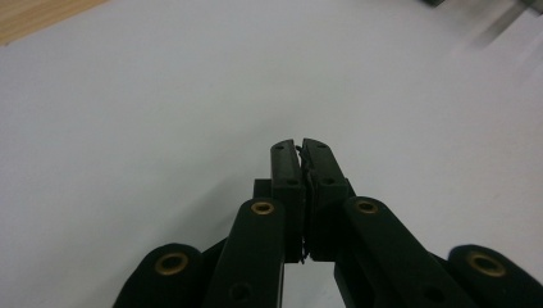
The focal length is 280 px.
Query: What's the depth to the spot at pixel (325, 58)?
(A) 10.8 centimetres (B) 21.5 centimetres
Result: B
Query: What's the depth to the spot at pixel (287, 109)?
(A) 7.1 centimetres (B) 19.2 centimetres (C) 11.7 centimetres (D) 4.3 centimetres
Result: B
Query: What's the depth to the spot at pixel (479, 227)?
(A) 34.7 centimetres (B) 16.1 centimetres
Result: B
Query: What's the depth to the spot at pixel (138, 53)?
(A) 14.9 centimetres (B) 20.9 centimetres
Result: B
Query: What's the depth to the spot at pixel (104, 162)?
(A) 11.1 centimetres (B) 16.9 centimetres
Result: B
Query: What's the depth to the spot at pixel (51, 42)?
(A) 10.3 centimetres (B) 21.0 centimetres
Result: B
